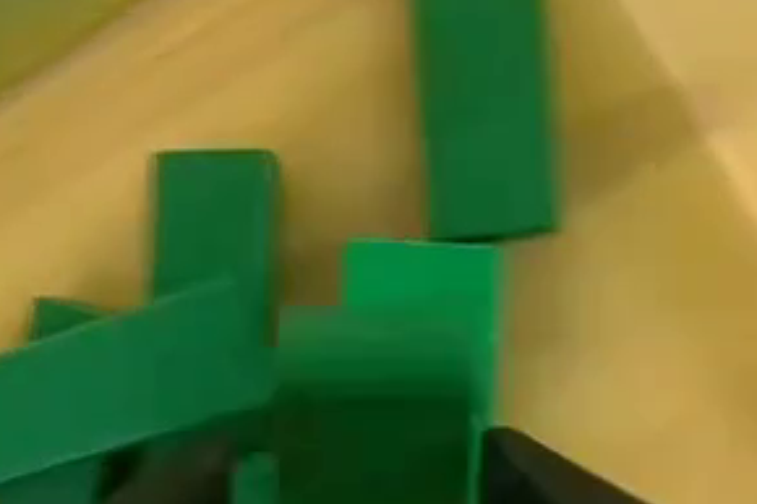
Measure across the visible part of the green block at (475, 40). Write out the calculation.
True span ≈ 2.3 cm
Edges: (415, 45), (545, 36)
Apparent span = √((545 − 415)² + (45 − 36)²) = 130 px
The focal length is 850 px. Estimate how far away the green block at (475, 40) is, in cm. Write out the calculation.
Distance from the camera = focal length × true span ÷ apparent span = 850 × 2.3 ÷ 130 = 15.0 cm
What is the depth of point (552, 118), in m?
0.15
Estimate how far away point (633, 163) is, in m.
0.16
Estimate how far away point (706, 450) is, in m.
0.16
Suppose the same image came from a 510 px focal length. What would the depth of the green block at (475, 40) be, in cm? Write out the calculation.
Distance from the camera = focal length × true span ÷ apparent span = 510 × 2.3 ÷ 130 = 9.0 cm
